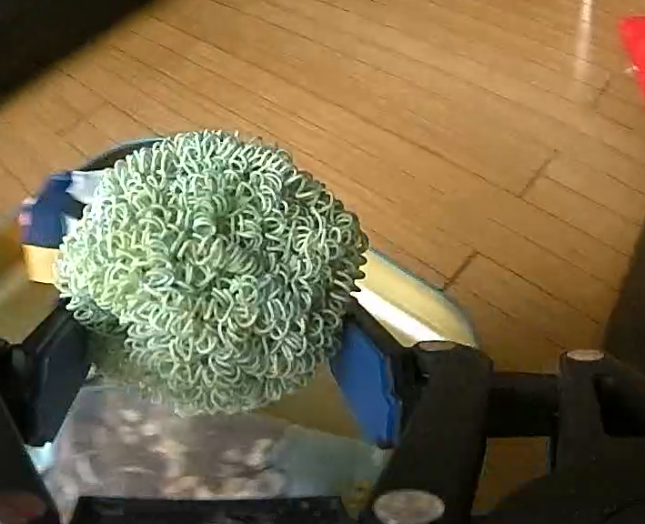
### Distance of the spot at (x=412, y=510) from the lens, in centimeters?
About 6.2 centimeters

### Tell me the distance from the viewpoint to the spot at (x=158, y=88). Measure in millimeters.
About 953 millimeters

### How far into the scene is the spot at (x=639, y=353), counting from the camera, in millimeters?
About 448 millimeters

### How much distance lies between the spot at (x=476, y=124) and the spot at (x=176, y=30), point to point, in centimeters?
About 52.0 centimeters

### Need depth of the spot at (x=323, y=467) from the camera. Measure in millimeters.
About 190 millimeters

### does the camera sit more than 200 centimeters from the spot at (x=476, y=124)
No

